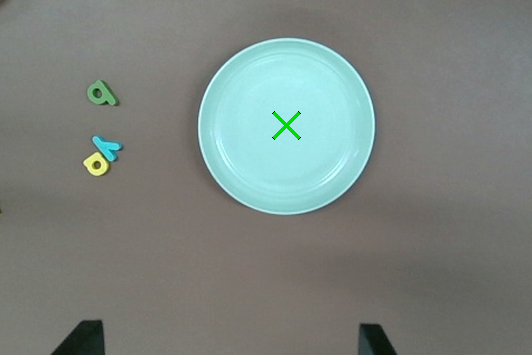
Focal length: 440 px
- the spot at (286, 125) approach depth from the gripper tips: 35.4 centimetres.
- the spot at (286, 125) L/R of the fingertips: Right.
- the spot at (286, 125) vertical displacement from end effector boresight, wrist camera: Up by 7.7 centimetres.
